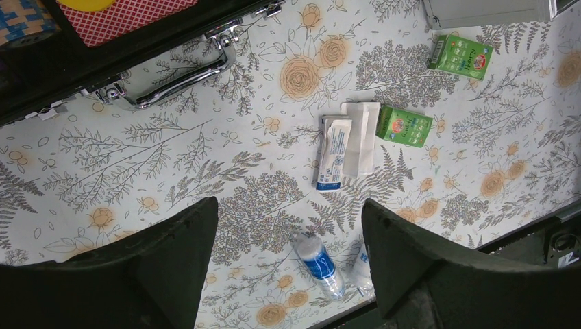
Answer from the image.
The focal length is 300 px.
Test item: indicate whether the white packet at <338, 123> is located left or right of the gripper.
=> right
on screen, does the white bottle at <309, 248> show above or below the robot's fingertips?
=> below
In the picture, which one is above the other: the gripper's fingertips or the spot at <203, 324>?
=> the gripper's fingertips
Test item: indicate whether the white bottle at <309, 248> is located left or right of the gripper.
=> right
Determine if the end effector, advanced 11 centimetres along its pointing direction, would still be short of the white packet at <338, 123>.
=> yep
